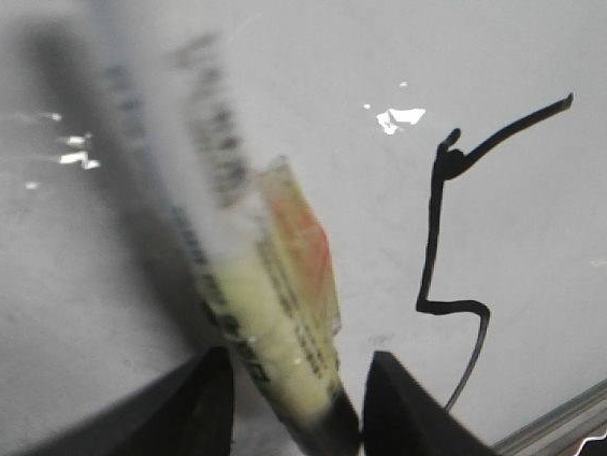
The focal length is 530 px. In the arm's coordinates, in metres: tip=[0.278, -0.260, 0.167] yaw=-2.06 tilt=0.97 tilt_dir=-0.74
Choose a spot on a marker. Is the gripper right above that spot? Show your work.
Marker: at (266, 324)
Spot straight below the gripper: (296, 387)
Gap right in the image ≈ -0.017 m
Gap up in the image ≈ 0.001 m
Image right, in the arm's axes = (cos(yaw), sin(yaw)) = (cos(-2.06), sin(-2.06)) = (-0.470, -0.883)
Image up, in the arm's axes = (-sin(yaw), cos(yaw)) = (0.883, -0.470)
Move = gap right × image right + gap up × image up = -0.017 × (-0.470, -0.883) + 0.001 × (0.883, -0.470) = (0.009, 0.015) m
Target = tip + move = (0.278, -0.260) + (0.009, 0.015) = (0.287, -0.245) m
Length of the move = √(0.009² + 0.015²) = 0.017 m
Lined up (within 0.02 m)? 0.017 < 0.02, so yes
